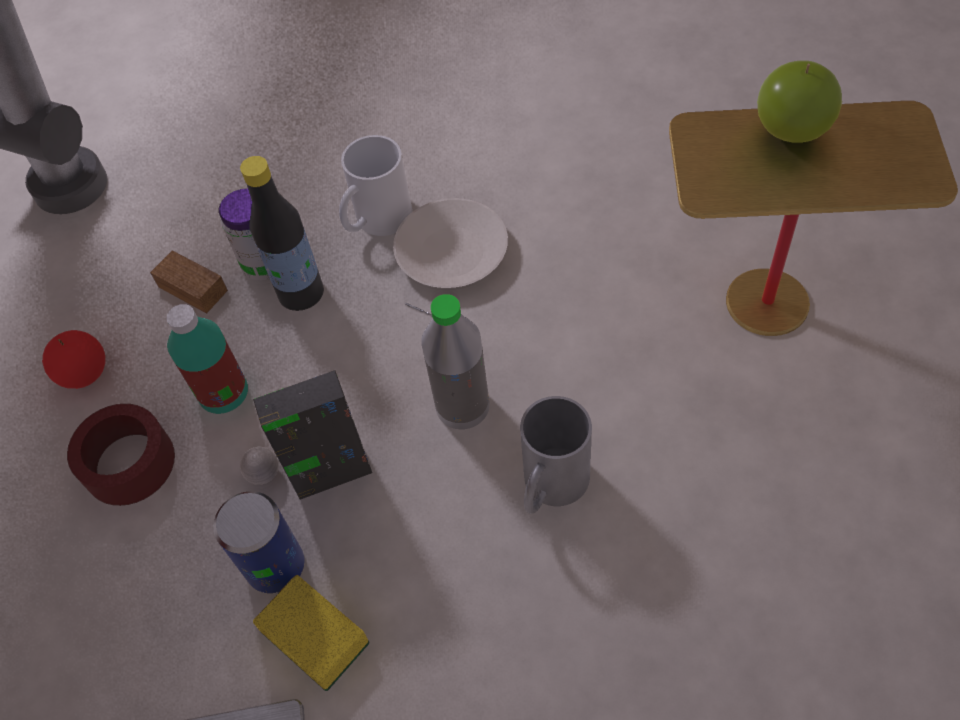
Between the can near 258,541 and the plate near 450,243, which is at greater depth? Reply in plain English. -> The plate is more distant.
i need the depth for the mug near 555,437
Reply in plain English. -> Around 44.3 in.
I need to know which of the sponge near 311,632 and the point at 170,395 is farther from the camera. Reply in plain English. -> It's the point at 170,395.
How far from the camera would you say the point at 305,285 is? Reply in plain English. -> It's about 49.1 in away.
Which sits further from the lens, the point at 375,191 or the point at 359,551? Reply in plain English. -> The point at 375,191 is the farther one.
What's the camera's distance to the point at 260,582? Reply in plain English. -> Estimated at 41.3 in.
